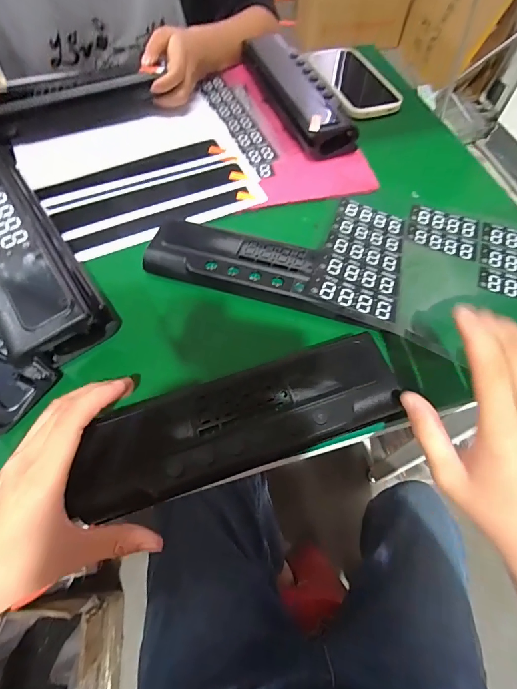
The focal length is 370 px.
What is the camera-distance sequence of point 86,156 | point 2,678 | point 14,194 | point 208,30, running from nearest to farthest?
point 14,194 → point 86,156 → point 208,30 → point 2,678

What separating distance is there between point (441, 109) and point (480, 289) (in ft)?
5.927

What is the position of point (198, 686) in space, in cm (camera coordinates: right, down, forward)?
(-5.9, 33.4, 36.5)

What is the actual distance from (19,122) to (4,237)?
220mm

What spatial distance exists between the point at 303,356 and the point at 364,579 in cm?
36.2

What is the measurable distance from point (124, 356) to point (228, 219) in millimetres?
191

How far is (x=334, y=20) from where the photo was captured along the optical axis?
6.263ft

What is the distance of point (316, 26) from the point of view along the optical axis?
1982 mm

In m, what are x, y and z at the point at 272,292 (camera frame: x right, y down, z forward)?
(0.013, -0.048, 0.347)

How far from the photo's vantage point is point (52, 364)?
317 mm

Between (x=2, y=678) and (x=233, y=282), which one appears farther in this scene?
(x=2, y=678)

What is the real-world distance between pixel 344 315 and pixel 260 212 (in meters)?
0.178

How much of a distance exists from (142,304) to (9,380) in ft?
0.419

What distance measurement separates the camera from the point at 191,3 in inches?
22.72

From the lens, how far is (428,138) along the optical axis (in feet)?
1.673

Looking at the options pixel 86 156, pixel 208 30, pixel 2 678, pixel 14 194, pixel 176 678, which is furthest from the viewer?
pixel 2 678

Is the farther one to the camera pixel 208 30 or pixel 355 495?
pixel 355 495

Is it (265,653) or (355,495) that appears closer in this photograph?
(265,653)

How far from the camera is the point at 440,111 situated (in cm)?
172.9

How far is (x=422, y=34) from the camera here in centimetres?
196.9

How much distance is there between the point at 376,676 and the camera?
1.305 ft

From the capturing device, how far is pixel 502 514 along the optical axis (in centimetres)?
22.2

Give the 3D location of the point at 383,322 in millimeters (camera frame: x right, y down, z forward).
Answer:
(105, -19, 314)
